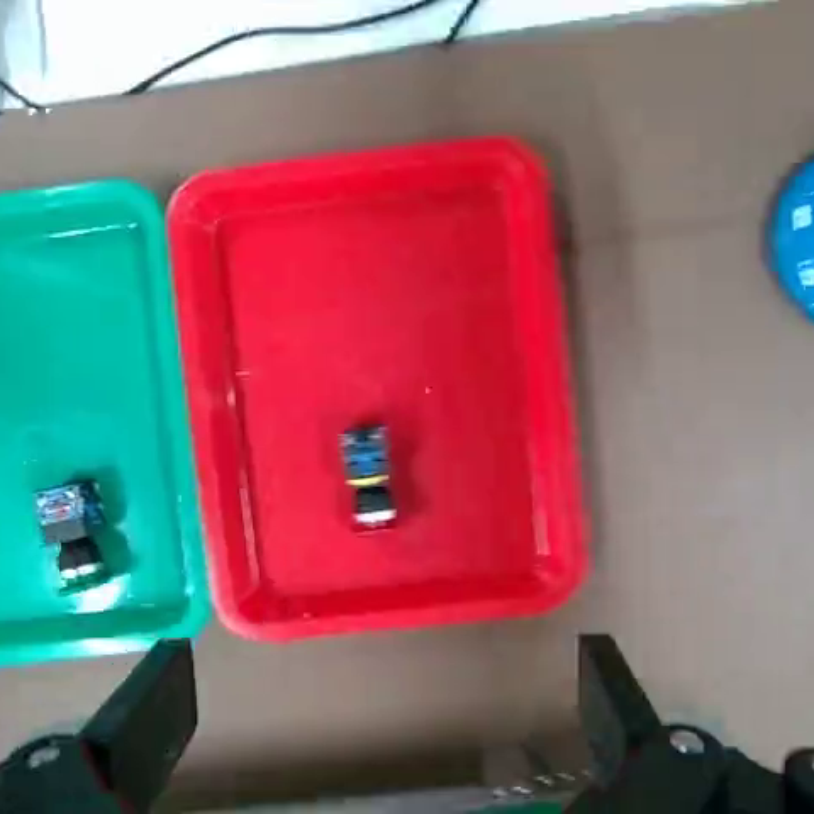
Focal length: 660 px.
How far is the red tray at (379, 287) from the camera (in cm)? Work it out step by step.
True span ≈ 32.9 cm
Opposite edges: (353, 155), (405, 626)
Span in the image = sqrt((405 - 353)^2 + (626 - 155)^2) = 474 px
Depth = focal length * true span / span in the image = 660 * 32.9 / 474 = 45.8 cm
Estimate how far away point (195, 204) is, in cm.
45.6
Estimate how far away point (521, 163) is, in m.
0.446
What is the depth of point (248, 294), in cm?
48.0
